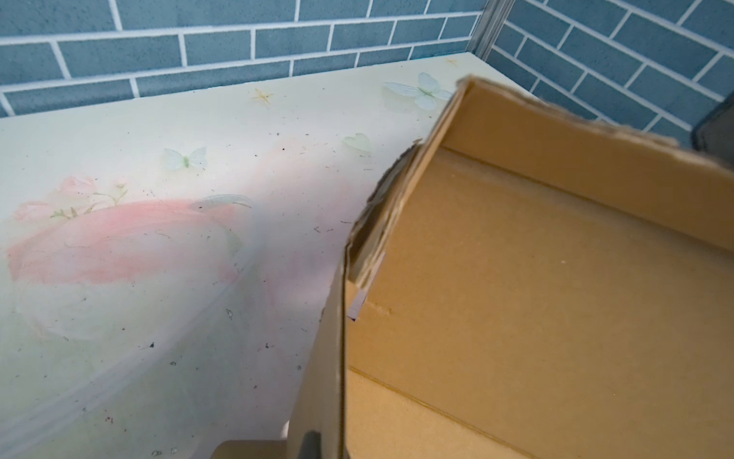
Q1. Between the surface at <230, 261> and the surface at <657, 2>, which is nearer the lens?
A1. Of the surface at <230, 261> and the surface at <657, 2>, the one nearer the lens is the surface at <230, 261>.

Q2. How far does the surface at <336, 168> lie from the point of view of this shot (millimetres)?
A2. From the lens, the surface at <336, 168> is about 364 millimeters away.

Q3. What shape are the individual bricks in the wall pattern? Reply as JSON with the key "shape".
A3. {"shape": "rectangular"}

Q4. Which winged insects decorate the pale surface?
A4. Butterflies

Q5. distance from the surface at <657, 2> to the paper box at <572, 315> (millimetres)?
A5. The distance from the surface at <657, 2> to the paper box at <572, 315> is 611 millimeters.

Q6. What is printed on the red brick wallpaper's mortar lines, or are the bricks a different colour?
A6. The bricks are blue, not red.

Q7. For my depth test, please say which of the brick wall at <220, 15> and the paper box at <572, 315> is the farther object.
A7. Of the two, the brick wall at <220, 15> and the paper box at <572, 315>, the farther is the brick wall.

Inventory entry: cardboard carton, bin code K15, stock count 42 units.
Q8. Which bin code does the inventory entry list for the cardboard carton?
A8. The cardboard carton is listed under bin code K15.

